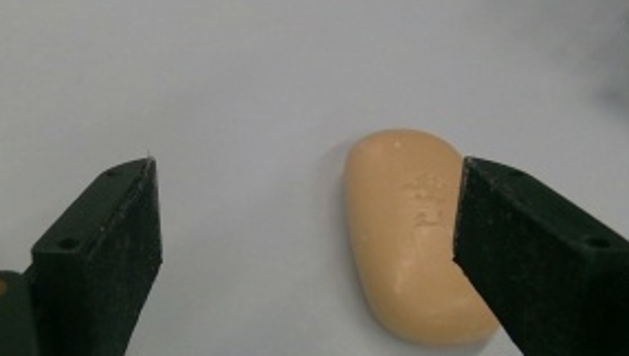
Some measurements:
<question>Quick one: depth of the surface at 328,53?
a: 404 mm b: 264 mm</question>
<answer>b: 264 mm</answer>
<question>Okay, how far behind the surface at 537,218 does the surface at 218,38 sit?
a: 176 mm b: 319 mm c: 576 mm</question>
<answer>a: 176 mm</answer>
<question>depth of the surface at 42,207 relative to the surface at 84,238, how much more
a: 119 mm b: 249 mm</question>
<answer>a: 119 mm</answer>
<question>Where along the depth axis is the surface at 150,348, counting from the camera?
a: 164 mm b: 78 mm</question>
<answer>a: 164 mm</answer>
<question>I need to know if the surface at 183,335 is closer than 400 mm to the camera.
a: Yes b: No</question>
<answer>a: Yes</answer>
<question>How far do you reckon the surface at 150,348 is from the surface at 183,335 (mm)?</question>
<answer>12 mm</answer>
